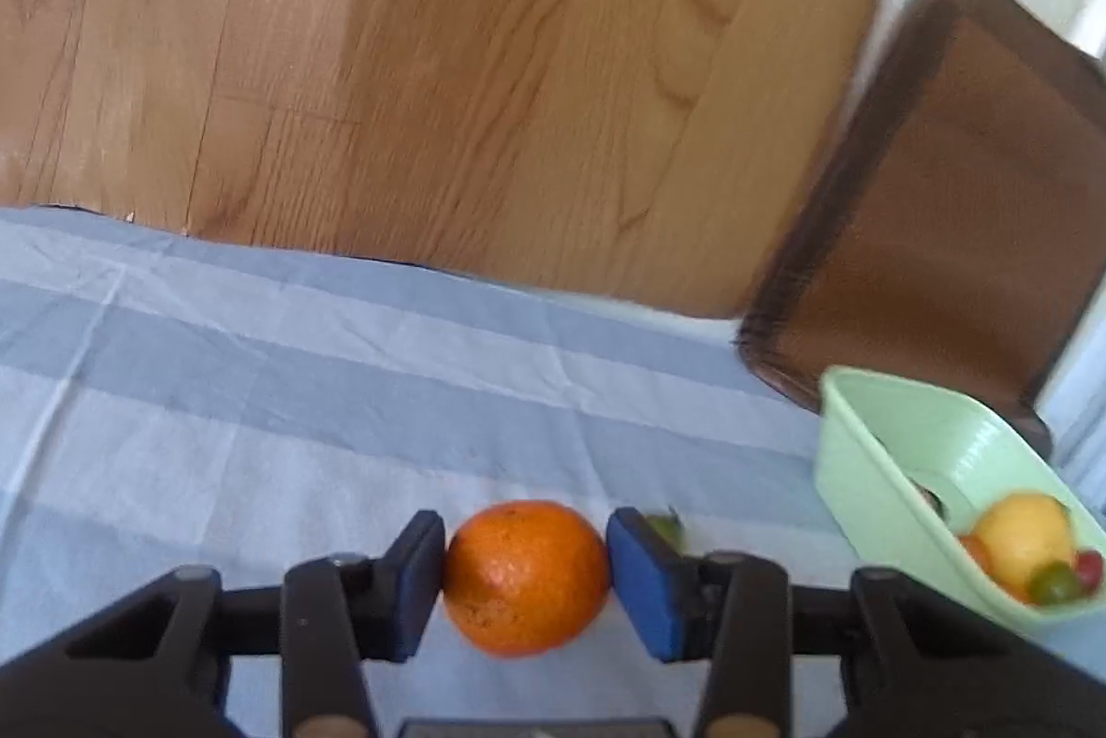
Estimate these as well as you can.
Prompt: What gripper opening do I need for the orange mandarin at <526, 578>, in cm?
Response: about 3.3cm

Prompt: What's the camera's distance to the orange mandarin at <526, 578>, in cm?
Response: about 13.1cm

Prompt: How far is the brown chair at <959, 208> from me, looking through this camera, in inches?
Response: about 16.7in

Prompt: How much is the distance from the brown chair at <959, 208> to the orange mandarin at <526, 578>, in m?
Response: about 0.449m

